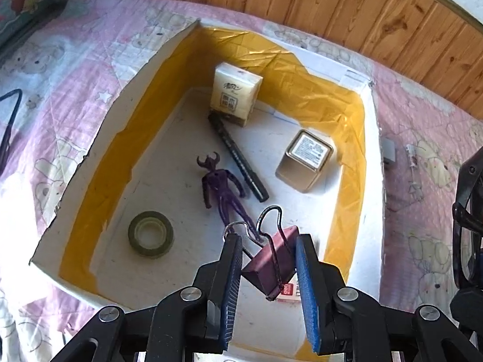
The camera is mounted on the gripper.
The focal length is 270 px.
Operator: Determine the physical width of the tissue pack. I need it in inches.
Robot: To grasp the tissue pack, the gripper must open about 2.2 inches.
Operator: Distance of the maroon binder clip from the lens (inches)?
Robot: The camera is separated from the maroon binder clip by 4.8 inches.
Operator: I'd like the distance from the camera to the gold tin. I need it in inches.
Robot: The gold tin is at a depth of 11.8 inches.
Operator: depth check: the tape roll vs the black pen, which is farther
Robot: Between the black pen and the tape roll, the one that lies farther from the camera is the black pen.
